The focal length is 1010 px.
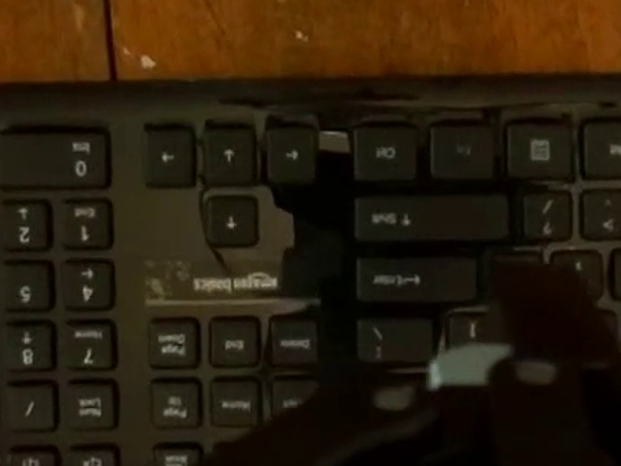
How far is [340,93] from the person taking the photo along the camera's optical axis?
0.316 metres

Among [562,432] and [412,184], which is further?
[412,184]

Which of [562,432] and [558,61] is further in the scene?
[558,61]

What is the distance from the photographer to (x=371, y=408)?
0.117m

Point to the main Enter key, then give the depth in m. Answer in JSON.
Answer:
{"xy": [416, 280], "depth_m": 0.315}

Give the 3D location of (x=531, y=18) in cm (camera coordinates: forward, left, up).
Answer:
(32.2, -7.1, 6.9)

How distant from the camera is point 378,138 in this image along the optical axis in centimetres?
31.2

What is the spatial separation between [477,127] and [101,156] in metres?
0.117

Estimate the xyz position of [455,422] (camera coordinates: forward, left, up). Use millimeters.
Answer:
(126, -18, -24)

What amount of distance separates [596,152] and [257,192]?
0.106 metres

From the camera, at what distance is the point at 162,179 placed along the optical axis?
31.6cm

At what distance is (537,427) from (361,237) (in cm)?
20.4

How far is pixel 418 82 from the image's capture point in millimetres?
316

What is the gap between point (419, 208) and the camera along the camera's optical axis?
31.2 centimetres

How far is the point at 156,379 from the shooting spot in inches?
12.65

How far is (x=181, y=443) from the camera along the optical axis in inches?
12.74

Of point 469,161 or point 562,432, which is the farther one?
point 469,161
